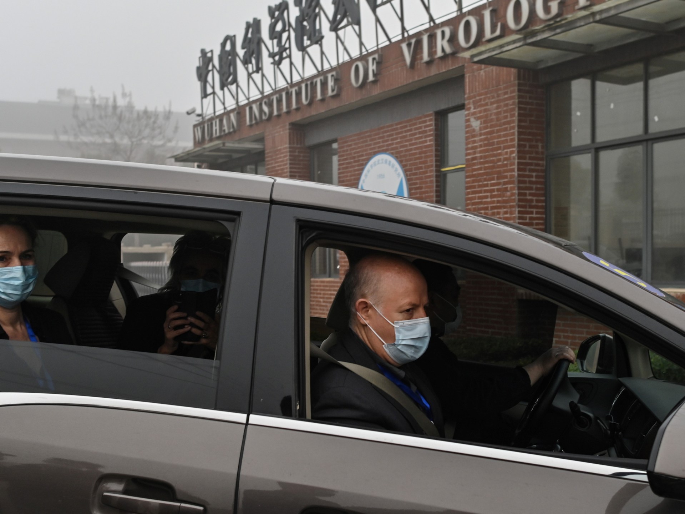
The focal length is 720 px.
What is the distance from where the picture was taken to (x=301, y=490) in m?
1.43

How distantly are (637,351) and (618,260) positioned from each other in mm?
6750

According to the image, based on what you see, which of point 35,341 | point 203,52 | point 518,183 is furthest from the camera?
point 203,52

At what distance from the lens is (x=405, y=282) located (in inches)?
78.1

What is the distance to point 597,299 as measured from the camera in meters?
1.52

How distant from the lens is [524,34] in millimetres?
7684

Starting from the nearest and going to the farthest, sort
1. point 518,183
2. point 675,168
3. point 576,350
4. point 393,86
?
1. point 576,350
2. point 675,168
3. point 518,183
4. point 393,86

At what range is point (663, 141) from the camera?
7.86 meters

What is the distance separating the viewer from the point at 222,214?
166 cm

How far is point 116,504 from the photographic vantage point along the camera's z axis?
4.78 feet

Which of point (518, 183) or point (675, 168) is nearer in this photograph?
point (675, 168)

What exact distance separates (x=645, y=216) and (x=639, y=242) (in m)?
0.33

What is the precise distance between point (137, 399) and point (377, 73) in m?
11.1

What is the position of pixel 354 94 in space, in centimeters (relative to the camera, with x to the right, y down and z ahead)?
(22, -290, 1273)

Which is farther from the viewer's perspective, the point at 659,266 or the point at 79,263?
the point at 659,266

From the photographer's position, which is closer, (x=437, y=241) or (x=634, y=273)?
(x=437, y=241)

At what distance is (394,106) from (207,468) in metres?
11.3

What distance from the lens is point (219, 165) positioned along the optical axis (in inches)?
753

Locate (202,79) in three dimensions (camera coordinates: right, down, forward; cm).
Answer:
(-370, -470, 1903)

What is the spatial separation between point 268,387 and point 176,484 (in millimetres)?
267

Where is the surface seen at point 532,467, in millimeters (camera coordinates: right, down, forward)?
(388, 430, 1456)

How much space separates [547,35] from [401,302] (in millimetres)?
6348

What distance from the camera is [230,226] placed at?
1.66 metres
